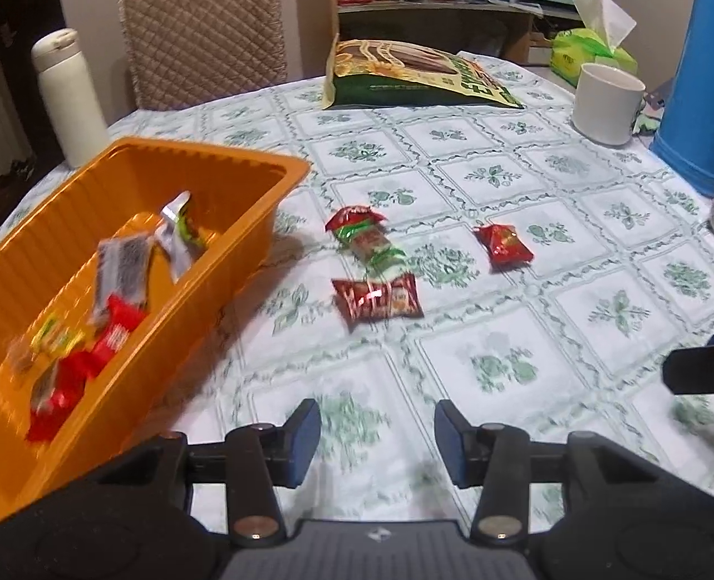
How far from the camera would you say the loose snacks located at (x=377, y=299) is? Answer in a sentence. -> Looking through the camera, the loose snacks located at (x=377, y=299) are about 24.5cm away.
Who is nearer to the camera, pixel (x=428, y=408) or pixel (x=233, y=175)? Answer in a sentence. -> Between pixel (x=428, y=408) and pixel (x=233, y=175), the one more in the foreground is pixel (x=428, y=408).
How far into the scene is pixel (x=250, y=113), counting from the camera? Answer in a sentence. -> From where the picture was taken, pixel (x=250, y=113) is about 48.1cm away.
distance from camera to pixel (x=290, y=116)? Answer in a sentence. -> From the viewpoint of this photo, pixel (x=290, y=116) is 46.4cm away.
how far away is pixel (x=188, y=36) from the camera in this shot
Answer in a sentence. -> In camera coordinates, pixel (x=188, y=36) has a depth of 87.9cm.
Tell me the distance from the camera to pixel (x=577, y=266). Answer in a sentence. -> The image puts pixel (x=577, y=266) at a depth of 27.5cm.
